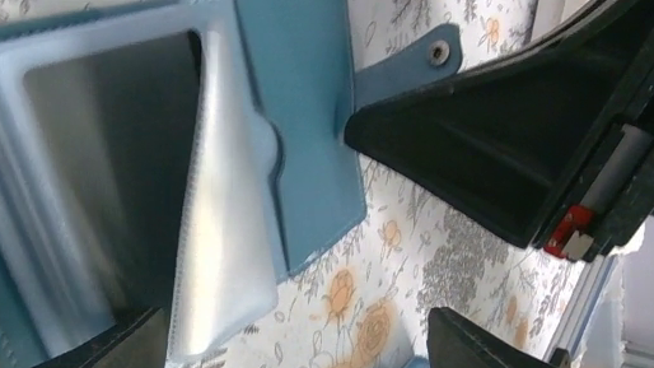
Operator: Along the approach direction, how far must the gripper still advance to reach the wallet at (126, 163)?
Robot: 2.5 cm.
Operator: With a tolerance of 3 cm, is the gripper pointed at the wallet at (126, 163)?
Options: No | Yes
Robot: No
